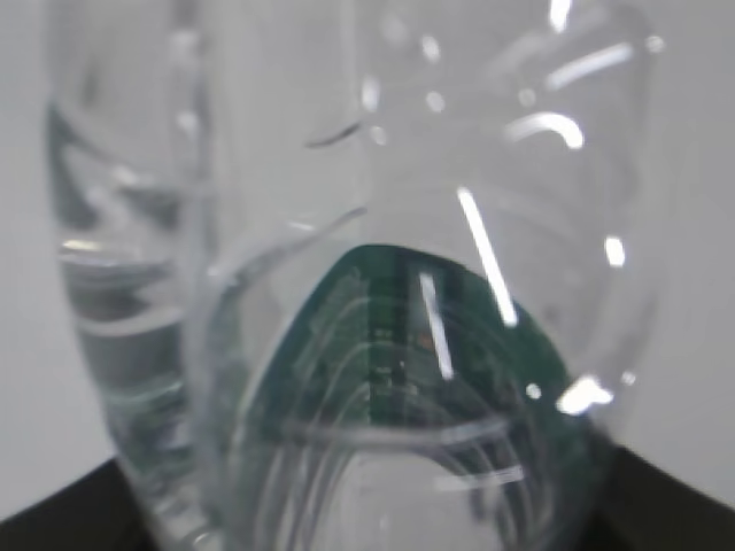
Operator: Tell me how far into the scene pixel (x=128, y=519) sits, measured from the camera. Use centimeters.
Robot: Around 6.4 cm.
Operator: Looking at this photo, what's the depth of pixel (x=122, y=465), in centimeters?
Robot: That's 7.9 cm.
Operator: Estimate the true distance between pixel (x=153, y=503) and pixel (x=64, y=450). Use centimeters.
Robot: Around 11.8 cm, point to point.
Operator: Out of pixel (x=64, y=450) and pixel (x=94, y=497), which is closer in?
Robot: pixel (x=94, y=497)
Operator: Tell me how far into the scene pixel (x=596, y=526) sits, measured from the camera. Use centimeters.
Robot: It's roughly 6.3 cm from the lens.
